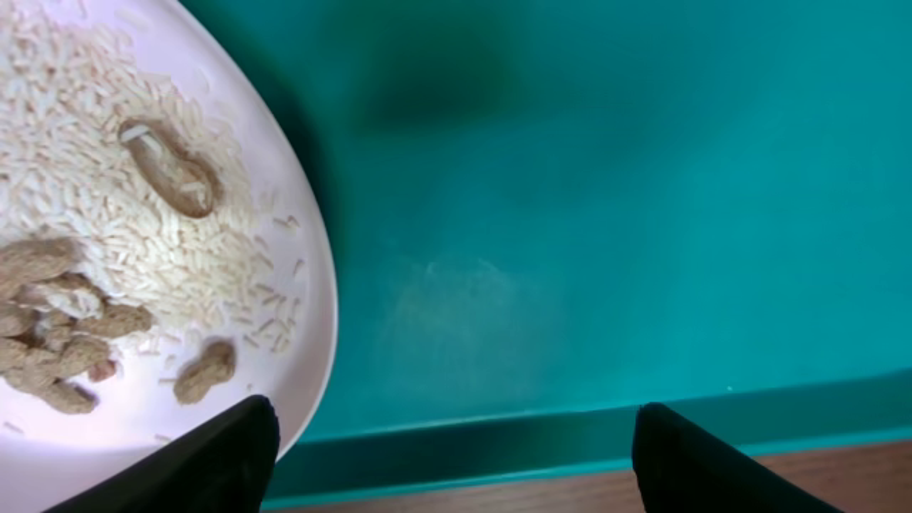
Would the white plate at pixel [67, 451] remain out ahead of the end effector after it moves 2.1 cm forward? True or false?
True.
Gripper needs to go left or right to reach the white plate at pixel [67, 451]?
Left.
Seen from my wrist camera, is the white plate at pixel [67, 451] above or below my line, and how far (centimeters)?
6.2 cm down.
